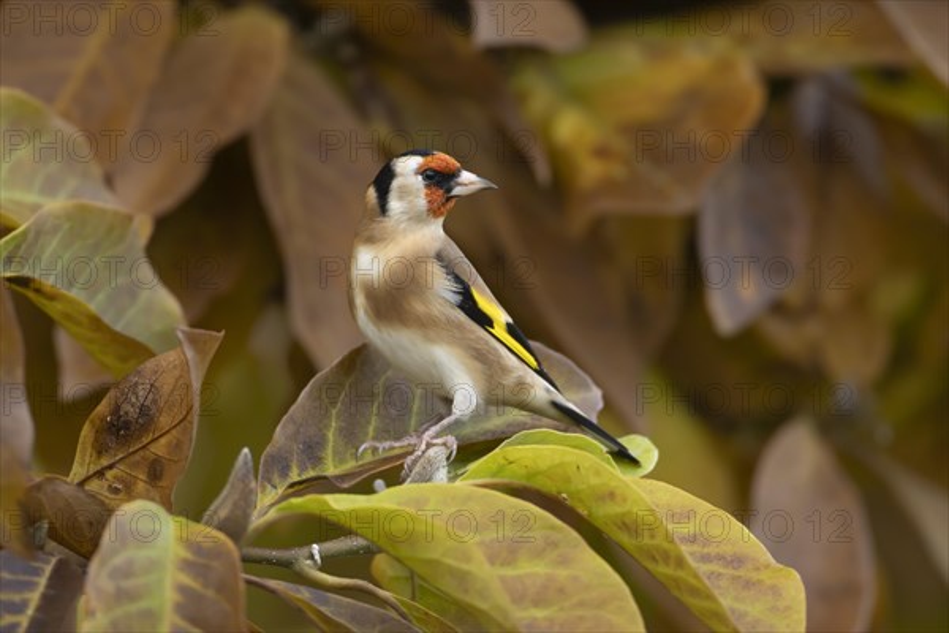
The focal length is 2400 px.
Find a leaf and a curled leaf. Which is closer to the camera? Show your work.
Leaf: at (381, 416), depth: about 70.6 cm
Curled leaf: at (146, 426), depth: about 63.4 cm
Comparison: 63.4 < 70.6
Closer: curled leaf
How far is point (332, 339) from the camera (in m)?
0.881
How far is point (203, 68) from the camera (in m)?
0.925
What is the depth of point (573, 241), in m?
0.978
